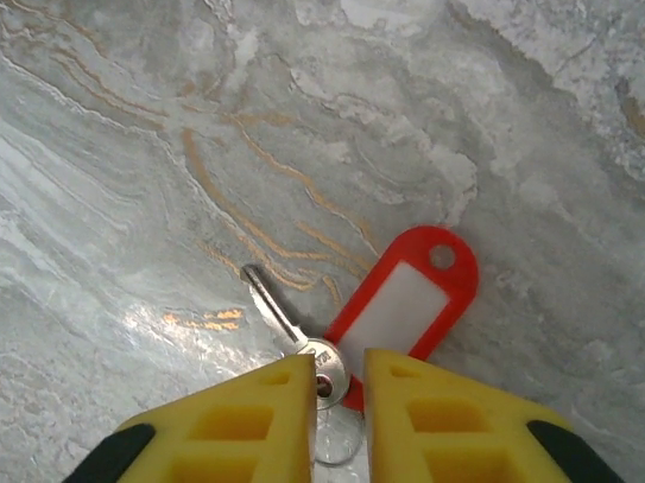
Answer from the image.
Tapping the red plastic tag @ column 411, row 293 on its right side as the camera sees it: will that move the red plastic tag @ column 411, row 293 away from the small silver key @ column 286, row 323? -> no
Exchanging the small silver key @ column 286, row 323 with the red plastic tag @ column 411, row 293, does the small silver key @ column 286, row 323 travel toward the image's left or right side? -> right
